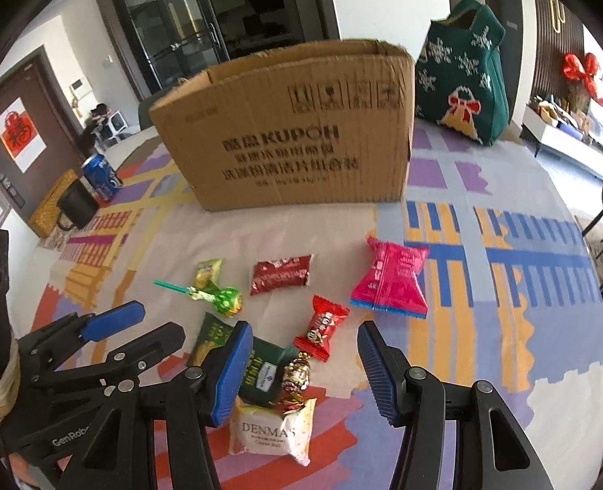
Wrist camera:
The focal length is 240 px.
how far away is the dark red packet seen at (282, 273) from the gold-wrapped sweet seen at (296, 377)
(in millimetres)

About 83 millimetres.

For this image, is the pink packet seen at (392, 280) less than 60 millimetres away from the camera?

No.

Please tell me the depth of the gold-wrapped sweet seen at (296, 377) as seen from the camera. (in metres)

Somewhere near 0.140 metres.

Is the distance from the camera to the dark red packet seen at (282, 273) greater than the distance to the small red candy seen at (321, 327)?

Yes.

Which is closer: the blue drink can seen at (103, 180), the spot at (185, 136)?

the spot at (185, 136)

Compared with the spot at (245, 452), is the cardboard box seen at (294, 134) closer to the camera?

No.

